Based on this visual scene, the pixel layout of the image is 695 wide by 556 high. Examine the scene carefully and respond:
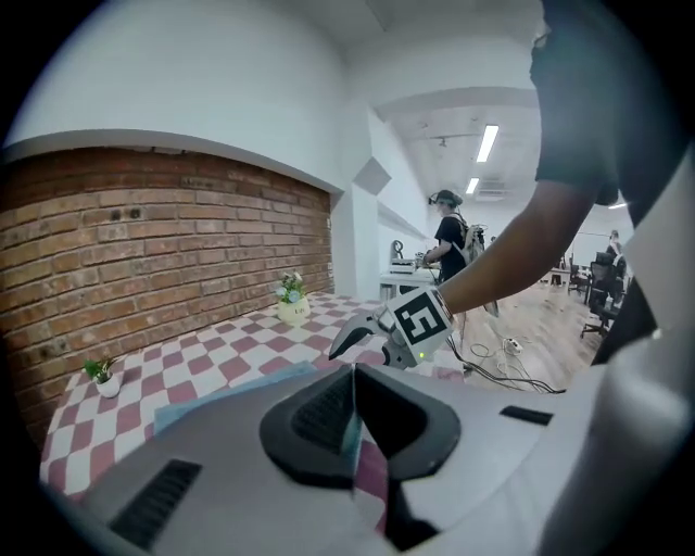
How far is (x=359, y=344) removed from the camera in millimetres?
434

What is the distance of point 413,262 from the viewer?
1.73 m

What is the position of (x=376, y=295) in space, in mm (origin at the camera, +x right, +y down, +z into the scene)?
(228, 137, 1411)

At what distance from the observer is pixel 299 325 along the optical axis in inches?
22.26

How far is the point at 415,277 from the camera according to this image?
1.48 m

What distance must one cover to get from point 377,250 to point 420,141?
280.8cm

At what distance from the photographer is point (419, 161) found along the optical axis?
3.08m

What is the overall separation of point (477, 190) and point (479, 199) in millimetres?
261

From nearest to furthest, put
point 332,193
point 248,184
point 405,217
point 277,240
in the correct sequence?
point 248,184
point 277,240
point 332,193
point 405,217

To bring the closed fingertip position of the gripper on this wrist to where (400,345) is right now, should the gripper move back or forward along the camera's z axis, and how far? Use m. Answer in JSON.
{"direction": "forward", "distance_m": 0.113}

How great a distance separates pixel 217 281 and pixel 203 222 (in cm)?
24.4

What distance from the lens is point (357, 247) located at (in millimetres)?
1128

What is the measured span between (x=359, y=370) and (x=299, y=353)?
35.4 cm

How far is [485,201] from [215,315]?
232.89 inches

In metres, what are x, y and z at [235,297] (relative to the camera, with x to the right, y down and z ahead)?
(-0.500, 0.073, 0.624)

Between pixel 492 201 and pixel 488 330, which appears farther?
pixel 492 201

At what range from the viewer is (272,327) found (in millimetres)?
544

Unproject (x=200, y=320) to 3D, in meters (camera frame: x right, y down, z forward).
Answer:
(-0.583, 0.158, 0.495)

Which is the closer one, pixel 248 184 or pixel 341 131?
pixel 248 184

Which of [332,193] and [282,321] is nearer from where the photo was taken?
[282,321]

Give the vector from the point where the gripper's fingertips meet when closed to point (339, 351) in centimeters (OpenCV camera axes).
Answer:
(-2.7, 7.1, 16.1)

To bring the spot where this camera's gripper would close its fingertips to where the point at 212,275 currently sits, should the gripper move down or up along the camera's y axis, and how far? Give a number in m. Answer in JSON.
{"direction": "up", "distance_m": 0.073}

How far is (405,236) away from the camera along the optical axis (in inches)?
119.41

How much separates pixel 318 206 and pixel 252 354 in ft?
3.16

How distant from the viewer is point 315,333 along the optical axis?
50.1 centimetres

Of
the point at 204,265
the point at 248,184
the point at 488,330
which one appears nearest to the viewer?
the point at 204,265

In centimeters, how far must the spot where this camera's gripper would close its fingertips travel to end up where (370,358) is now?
29.4
